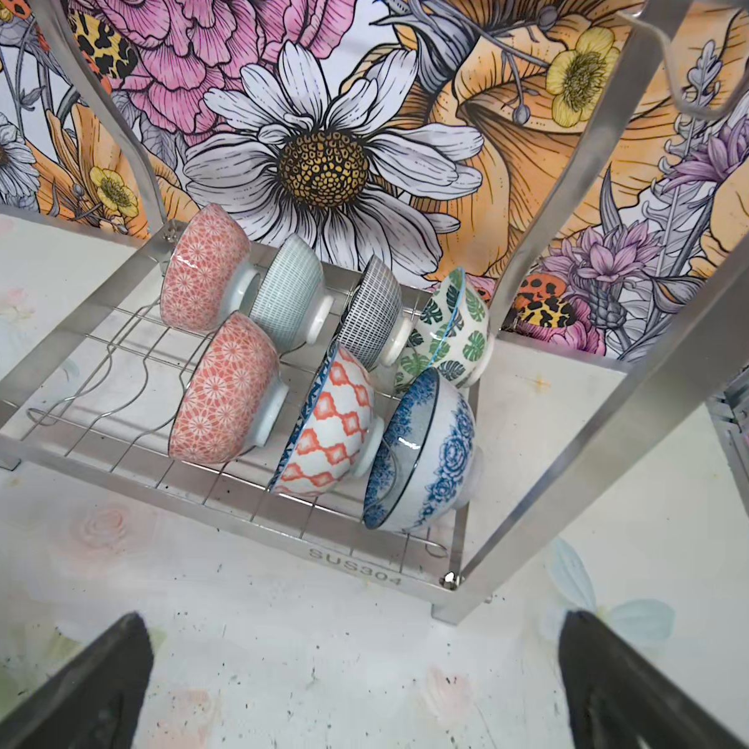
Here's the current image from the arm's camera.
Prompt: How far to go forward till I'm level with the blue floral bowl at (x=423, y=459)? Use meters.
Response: 0.146 meters

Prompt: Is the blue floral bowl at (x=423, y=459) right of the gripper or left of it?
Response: Right

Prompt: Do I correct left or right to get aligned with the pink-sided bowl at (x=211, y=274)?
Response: Left

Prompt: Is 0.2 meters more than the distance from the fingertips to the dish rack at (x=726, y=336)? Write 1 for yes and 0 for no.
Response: 1

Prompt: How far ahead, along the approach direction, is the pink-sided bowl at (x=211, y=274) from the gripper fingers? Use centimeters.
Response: 30.4 centimeters

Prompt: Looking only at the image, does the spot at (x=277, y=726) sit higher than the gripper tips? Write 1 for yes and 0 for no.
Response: 0

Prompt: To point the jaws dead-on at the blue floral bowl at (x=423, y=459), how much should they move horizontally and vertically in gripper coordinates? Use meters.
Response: Right: 0.043 meters, then down: 0.057 meters

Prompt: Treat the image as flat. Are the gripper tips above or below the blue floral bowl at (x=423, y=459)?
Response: Below

